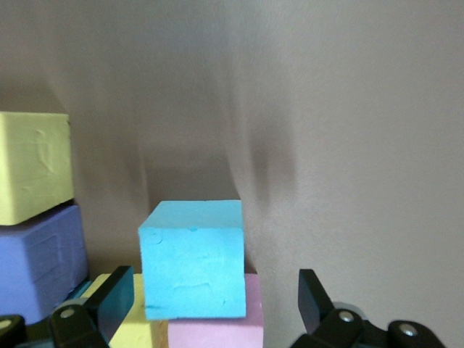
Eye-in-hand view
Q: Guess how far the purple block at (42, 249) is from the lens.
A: Roughly 176 mm.
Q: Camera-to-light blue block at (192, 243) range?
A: Roughly 155 mm.
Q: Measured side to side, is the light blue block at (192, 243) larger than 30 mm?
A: Yep.
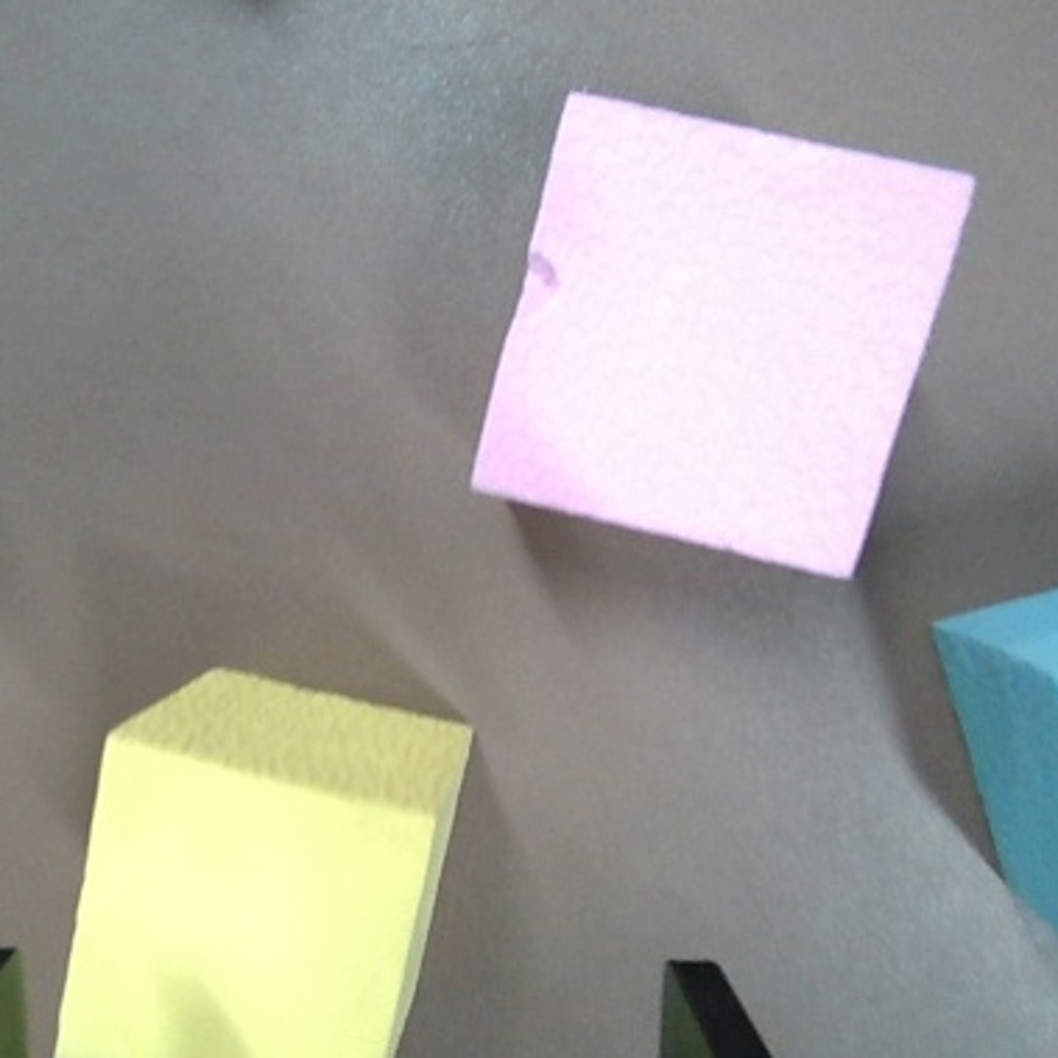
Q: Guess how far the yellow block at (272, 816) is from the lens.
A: Roughly 181 mm.
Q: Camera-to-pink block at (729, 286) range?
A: Roughly 158 mm.
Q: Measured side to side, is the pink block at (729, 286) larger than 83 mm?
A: Nope.
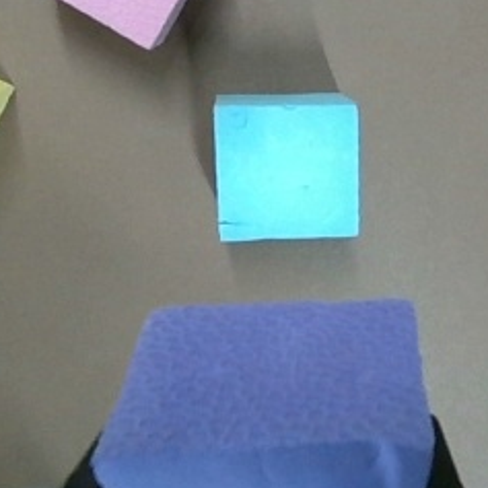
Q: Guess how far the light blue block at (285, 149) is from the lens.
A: Roughly 341 mm.
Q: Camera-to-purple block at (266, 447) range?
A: Roughly 126 mm.
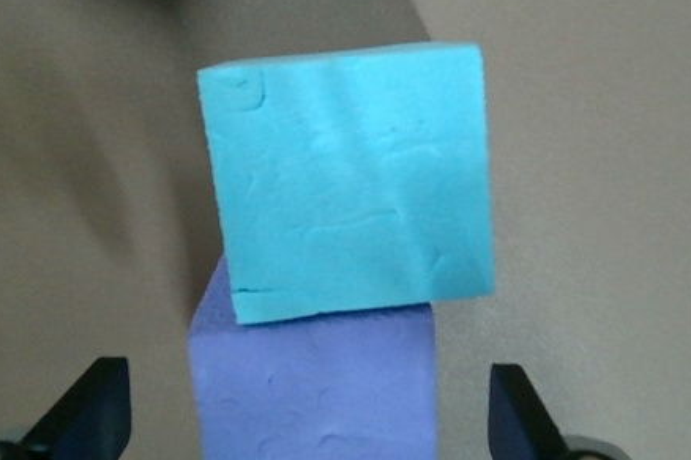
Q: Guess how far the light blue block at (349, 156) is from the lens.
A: Roughly 133 mm.
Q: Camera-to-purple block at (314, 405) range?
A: Roughly 148 mm.
